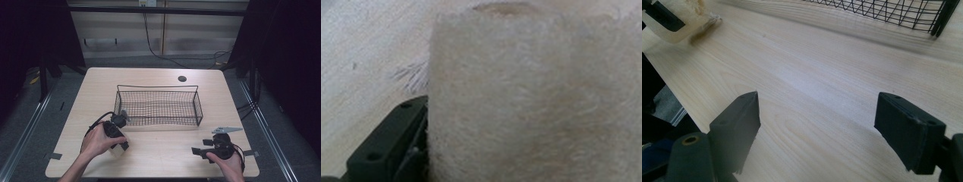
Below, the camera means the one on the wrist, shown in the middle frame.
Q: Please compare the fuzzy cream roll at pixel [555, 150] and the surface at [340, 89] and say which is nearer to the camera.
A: The fuzzy cream roll at pixel [555, 150]
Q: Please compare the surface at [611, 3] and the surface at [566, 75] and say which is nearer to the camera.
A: The surface at [566, 75]
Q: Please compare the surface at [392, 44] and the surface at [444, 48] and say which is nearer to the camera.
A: The surface at [444, 48]
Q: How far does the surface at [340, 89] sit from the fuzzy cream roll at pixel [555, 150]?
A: Around 9.1 cm
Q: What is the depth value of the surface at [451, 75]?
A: Around 7.0 cm
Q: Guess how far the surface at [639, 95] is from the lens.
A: Around 6.6 cm
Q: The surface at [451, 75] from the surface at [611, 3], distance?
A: Around 9.0 cm
